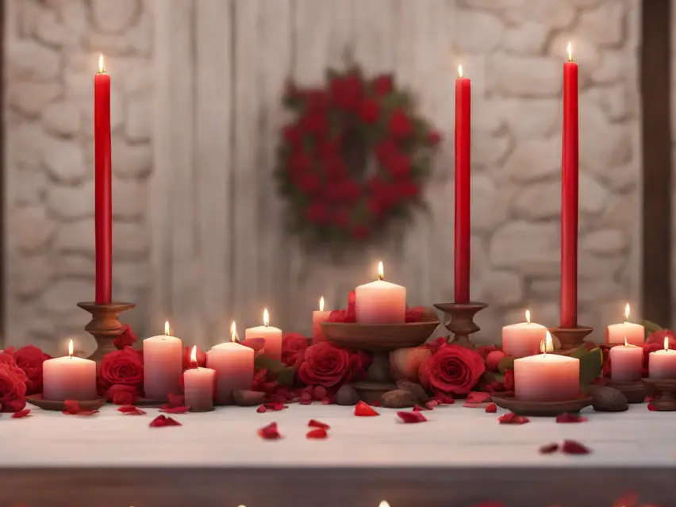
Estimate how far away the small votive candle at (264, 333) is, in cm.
168.7
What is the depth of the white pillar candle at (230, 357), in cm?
156.5
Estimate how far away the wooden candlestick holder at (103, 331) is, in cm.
163.9
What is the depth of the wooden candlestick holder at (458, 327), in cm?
165.1
